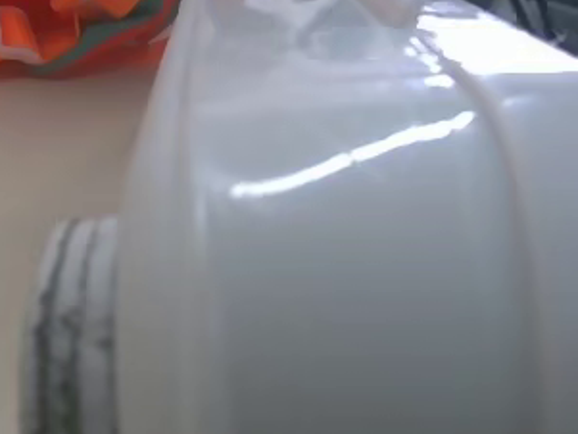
- depth order the spot at [154, 394] vs the spot at [66, 24] - farther: the spot at [66, 24]
- larger camera distance the spot at [559, 58] or the spot at [411, 385]: the spot at [559, 58]
- depth to the spot at [552, 419]: 5.0 cm
- the spot at [363, 427] distance from lens: 4.8 cm
- point-to-point distance the spot at [363, 427]–the spot at [411, 385]: 0.4 cm
